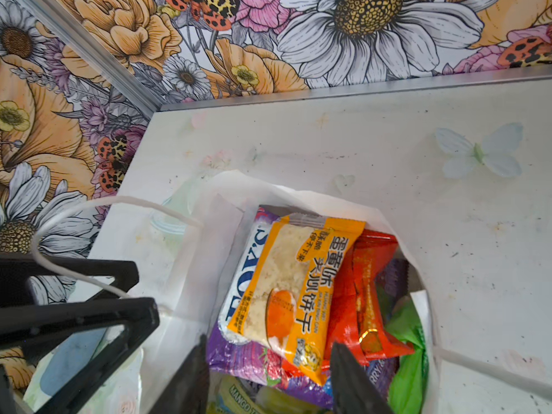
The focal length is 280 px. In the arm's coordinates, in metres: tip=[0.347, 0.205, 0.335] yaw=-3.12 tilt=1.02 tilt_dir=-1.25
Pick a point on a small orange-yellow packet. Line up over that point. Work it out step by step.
Small orange-yellow packet: pixel (282, 312)
Where the gripper would land: (375, 356)
Error right in the image ≈ -0.028 m
Error up in the image ≈ 0.026 m
Image right, in the arm's axes = (cos(yaw), sin(yaw)) = (cos(-3.12), sin(-3.12)) = (-1.000, -0.022)
Image up, in the arm's axes = (-sin(yaw), cos(yaw)) = (0.022, -1.000)
Move = error right × image right + error up × image up = -0.028 × (-1.000, -0.022) + 0.026 × (0.022, -1.000) = (0.029, -0.025) m
New position = tip + move = (0.347, 0.205) + (0.029, -0.025) = (0.376, 0.180) m
Length of the move = √(0.029² + (-0.025)²) = 0.038 m
Lined up before the move (within 0.02 m)? 0.038 ≥ 0.02, so no
